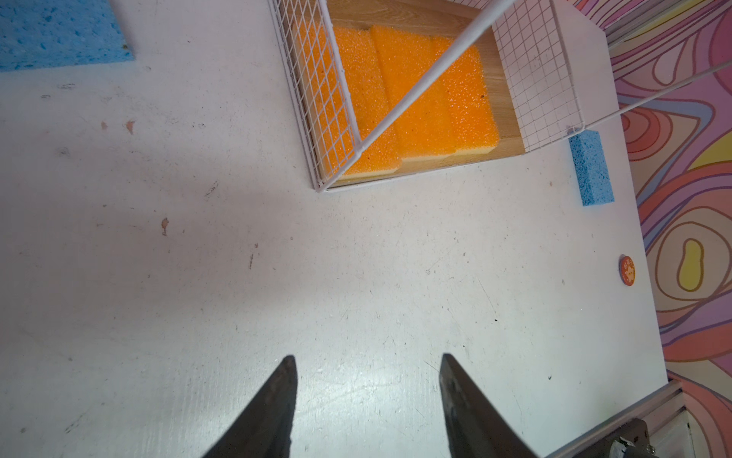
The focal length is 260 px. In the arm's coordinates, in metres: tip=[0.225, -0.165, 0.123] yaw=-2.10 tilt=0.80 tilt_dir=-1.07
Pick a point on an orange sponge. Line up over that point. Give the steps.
Orange sponge: pixel (471, 116)
Where the gripper would land: (294, 325)
Gap right in the picture ≈ 0.165 m
Gap up in the picture ≈ 0.191 m
Picture right, in the arm's axes = (cos(yaw), sin(yaw)) = (cos(-2.10), sin(-2.10)) = (-0.505, -0.863)
Picture up, in the arm's axes = (-sin(yaw), cos(yaw)) = (0.863, -0.505)
Move = gap right × picture right + gap up × picture up = 0.165 × (-0.505, -0.863) + 0.191 × (0.863, -0.505) = (0.082, -0.239) m
Goal = tip + move = (0.225, -0.165) + (0.082, -0.239) = (0.307, -0.404) m
Distance to move = √(0.082² + (-0.239)²) = 0.253 m
Lined up before the move (within 0.02 m)? 0.253 ≥ 0.02, so no
